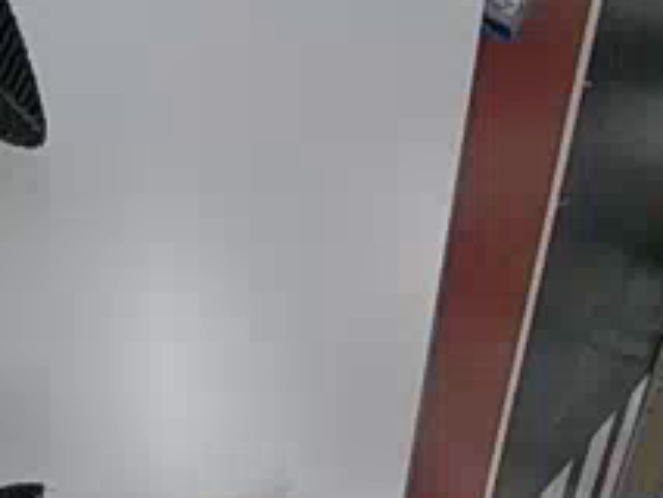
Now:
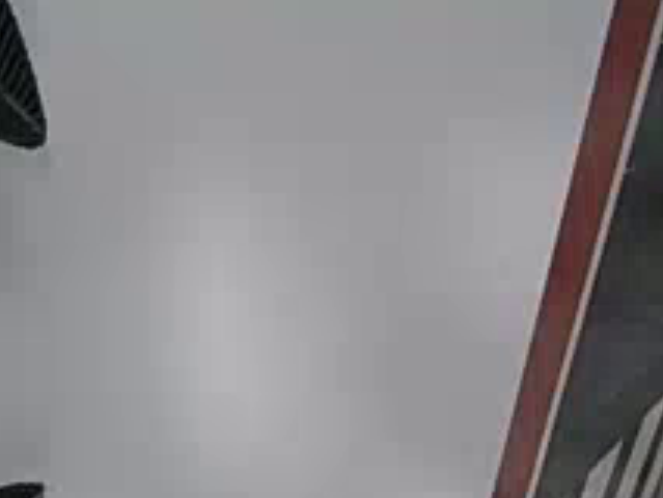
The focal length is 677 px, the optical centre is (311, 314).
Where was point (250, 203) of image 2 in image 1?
[117, 300]
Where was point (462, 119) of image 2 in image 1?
[324, 208]
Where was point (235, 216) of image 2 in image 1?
[103, 312]
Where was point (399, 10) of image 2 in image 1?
[252, 124]
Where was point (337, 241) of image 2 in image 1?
[208, 323]
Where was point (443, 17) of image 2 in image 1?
[296, 125]
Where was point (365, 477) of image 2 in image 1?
out of view
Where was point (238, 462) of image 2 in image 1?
out of view
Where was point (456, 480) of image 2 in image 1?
out of view
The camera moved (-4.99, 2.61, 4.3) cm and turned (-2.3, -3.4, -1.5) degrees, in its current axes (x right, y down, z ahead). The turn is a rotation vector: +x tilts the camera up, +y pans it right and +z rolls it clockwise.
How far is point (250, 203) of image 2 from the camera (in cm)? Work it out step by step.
In image 1: (117, 300)
Lens distortion: small
With the camera's turn undone = (117, 300) rotated by (2.3, 3.4, 1.5) degrees = (160, 269)
Parallax in x = 160 - 250 = -90 px
Pixels from centre = 160 - 311 = -151 px
Depth = (focal length * move right - pixels from centre * move ahead) / parallax = (677 * (-4.99) - (-151) * 4.3) / (-90) = (-3378.23 - (-649.3)) / (-90) = -2728.93 / (-90) = 30.3 cm
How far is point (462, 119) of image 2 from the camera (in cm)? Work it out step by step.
In image 1: (324, 208)
Lens distortion: small
With the camera's turn undone = (324, 208) rotated by (2.3, 3.4, 1.5) degrees = (368, 181)
Parallax in x = 368 - 462 = -94 px
Pixels from centre = 368 - 311 = 57 px
Depth = (focal length * move right - pixels from centre * move ahead) / parallax = (677 * (-4.99) - 57 * 4.3) / (-94) = (-3378.23 - 245.1) / (-94) = -3623.33 / (-94) = 38.5 cm
